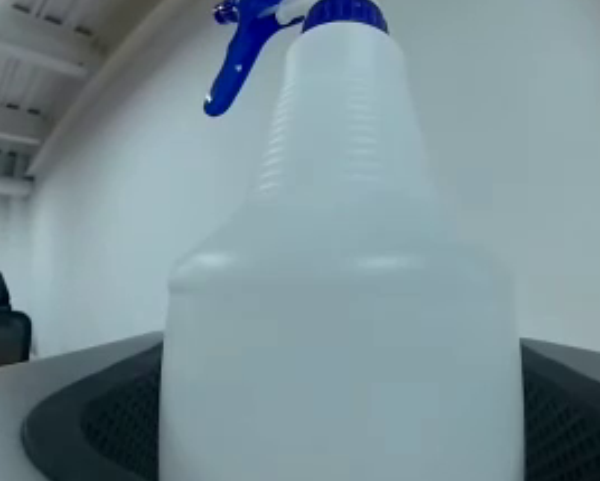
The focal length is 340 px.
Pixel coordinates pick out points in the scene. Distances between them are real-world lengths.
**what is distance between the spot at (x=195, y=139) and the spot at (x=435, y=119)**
125 cm

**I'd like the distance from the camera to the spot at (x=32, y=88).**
323 cm

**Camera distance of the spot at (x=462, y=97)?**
84 cm

